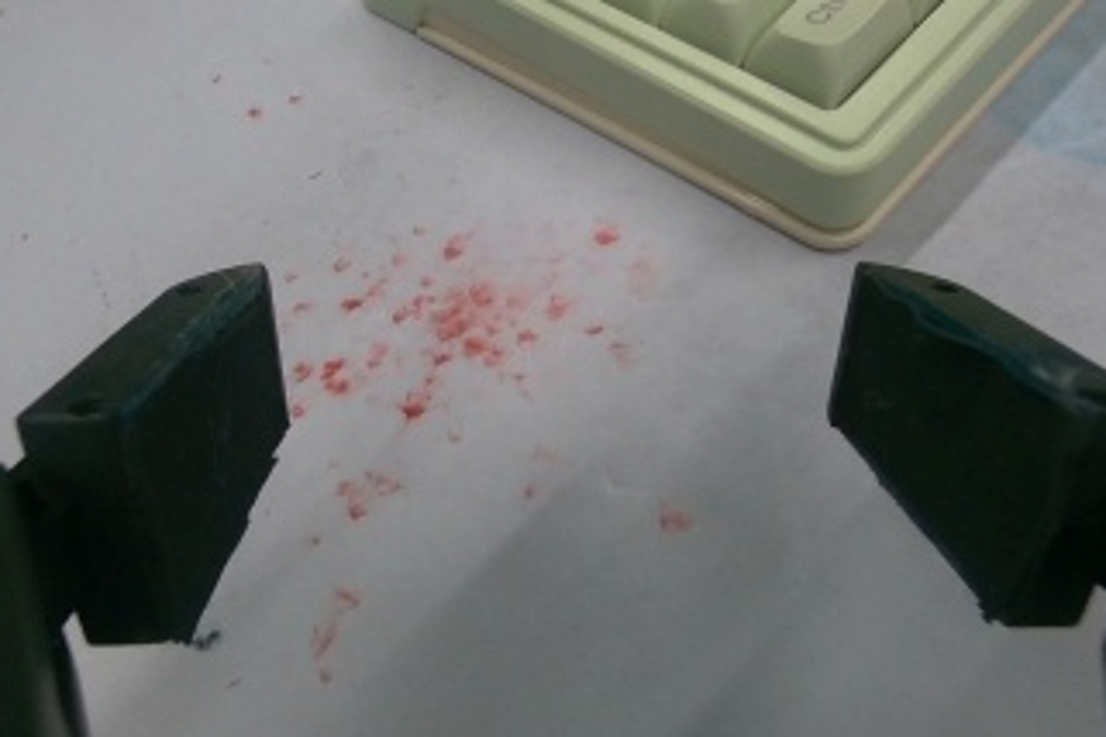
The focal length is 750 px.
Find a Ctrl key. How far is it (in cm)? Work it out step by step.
Position in the image: (842, 25)
Endpoints: (796, 2), (869, 75)
Apparent span = sqrt((869 - 796)^2 + (75 - 2)^2) = 103 px
Physical span ≈ 1.7 cm
Distance = focal length * physical span / apparent span = 750 * 1.7 / 103 = 12.4 cm
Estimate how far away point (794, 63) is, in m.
0.122
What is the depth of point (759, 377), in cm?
12.6
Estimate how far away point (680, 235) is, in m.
0.144
